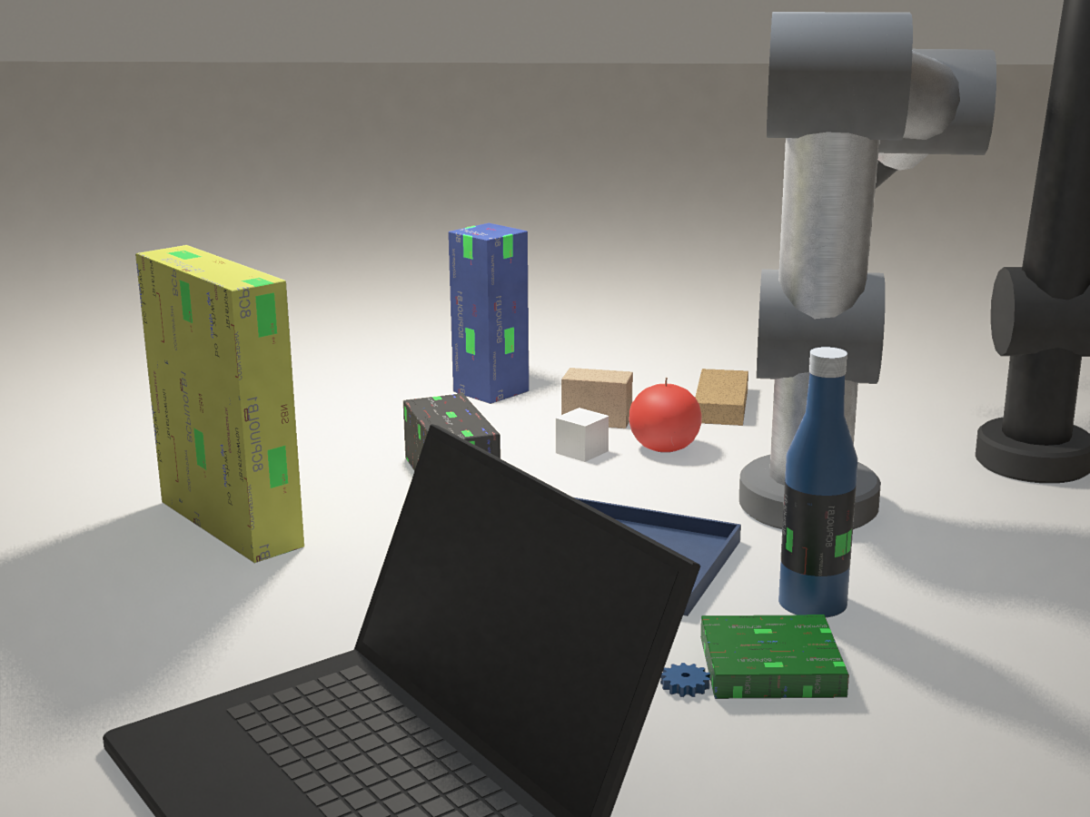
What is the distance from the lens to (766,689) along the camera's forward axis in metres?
1.085

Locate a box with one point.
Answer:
[599,393]

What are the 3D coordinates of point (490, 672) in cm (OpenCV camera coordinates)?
(-4.0, 19.0, 100.8)

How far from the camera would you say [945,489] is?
4.851 ft

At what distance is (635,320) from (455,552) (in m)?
1.076

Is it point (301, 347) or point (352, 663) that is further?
point (301, 347)

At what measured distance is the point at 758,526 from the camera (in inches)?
54.81

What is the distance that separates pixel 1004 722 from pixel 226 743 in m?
0.577

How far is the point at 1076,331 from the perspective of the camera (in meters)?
1.449

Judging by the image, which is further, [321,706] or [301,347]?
[301,347]

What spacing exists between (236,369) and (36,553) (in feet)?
0.941

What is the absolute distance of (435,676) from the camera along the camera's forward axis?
1.055 metres

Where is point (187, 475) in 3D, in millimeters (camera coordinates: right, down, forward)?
(-355, 66, 1392)

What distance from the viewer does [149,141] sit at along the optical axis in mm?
3794

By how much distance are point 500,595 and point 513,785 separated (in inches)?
5.31

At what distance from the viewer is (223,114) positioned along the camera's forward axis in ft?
14.052

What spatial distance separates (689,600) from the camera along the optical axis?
1216mm

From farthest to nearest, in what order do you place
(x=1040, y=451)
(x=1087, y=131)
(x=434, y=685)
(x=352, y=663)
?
1. (x=1040, y=451)
2. (x=1087, y=131)
3. (x=352, y=663)
4. (x=434, y=685)
